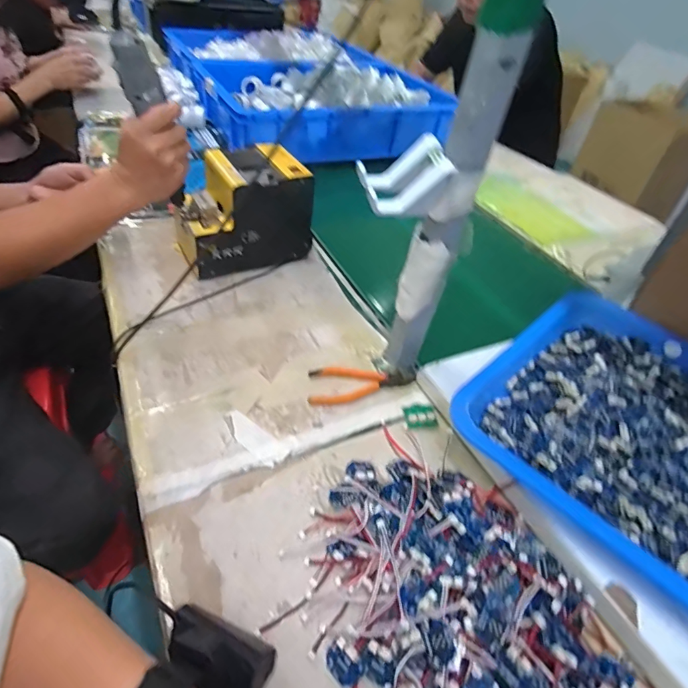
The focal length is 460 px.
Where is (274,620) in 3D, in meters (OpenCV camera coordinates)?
(-0.055, 0.213, 0.368)

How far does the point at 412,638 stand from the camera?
0.363m

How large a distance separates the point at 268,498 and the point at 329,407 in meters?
0.129

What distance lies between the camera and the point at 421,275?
494 millimetres

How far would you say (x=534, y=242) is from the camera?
0.930 m

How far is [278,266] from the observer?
0.725 metres

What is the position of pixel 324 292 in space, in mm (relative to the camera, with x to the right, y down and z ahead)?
(-31, -79, 686)

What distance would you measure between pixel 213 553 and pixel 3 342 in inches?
23.13

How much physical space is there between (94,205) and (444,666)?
1.852 feet

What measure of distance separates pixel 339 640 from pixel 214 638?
0.109 meters

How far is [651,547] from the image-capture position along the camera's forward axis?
413 millimetres

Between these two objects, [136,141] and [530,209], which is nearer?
[136,141]

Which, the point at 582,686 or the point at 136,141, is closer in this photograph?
the point at 582,686

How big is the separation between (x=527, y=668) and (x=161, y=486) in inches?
12.79

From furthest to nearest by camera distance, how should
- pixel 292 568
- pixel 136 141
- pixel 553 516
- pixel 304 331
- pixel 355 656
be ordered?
pixel 304 331
pixel 136 141
pixel 553 516
pixel 292 568
pixel 355 656

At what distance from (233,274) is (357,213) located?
0.604 meters

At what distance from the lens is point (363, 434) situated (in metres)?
0.513

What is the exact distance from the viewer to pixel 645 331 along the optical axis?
24.25 inches

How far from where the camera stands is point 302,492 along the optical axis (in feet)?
1.474

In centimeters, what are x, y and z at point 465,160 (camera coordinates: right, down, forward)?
(10.6, -16.3, 40.6)

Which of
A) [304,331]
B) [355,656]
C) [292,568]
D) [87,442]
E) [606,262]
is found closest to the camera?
[355,656]

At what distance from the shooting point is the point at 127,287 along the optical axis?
63.5 cm

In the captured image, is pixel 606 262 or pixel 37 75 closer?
pixel 606 262
